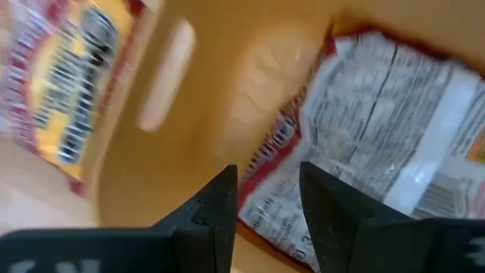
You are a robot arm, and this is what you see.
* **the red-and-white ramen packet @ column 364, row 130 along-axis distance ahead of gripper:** 3.3 centimetres
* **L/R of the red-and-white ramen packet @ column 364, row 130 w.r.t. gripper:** right
